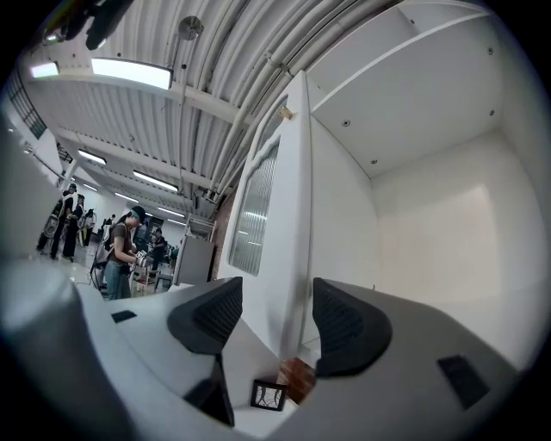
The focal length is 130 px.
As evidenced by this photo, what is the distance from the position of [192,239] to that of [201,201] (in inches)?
61.91

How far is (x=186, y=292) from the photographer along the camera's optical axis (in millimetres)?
61

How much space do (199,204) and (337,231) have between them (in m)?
3.959

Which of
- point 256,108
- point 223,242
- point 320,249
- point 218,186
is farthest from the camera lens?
point 218,186

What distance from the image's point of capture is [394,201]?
0.760ft

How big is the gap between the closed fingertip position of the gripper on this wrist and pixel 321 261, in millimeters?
57

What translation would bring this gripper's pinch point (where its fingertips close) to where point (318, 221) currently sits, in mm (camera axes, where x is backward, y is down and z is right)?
(-17, -50, 48)

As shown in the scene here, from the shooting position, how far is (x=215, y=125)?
1.510 meters

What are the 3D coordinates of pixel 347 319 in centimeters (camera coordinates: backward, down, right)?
(-5.3, 5.3, 3.7)

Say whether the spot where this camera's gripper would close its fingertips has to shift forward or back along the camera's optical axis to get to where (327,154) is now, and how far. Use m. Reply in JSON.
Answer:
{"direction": "forward", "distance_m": 0.062}

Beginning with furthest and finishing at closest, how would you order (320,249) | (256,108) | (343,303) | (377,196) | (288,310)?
(256,108) → (377,196) → (320,249) → (288,310) → (343,303)

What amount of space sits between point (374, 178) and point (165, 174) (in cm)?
380.7

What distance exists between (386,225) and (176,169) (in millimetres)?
3466

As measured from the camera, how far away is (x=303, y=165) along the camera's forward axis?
0.429 feet

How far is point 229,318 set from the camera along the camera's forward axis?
0.073 metres

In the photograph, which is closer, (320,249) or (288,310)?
(288,310)

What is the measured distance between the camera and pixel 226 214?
2300 millimetres

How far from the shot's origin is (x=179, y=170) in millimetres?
2423

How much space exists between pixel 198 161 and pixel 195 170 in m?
0.408

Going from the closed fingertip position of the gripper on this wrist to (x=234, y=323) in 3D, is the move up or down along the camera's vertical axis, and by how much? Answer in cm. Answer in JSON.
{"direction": "down", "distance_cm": 2.4}

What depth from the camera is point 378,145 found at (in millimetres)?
196

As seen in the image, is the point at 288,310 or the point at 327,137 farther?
the point at 327,137

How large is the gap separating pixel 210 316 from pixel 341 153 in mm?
268

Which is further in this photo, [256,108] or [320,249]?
[256,108]

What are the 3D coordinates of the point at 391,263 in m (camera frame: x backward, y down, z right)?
(-0.210, 0.092, 0.238)

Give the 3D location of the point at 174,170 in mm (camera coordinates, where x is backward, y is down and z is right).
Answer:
(-2386, -1061, -2267)

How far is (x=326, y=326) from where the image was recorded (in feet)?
0.225
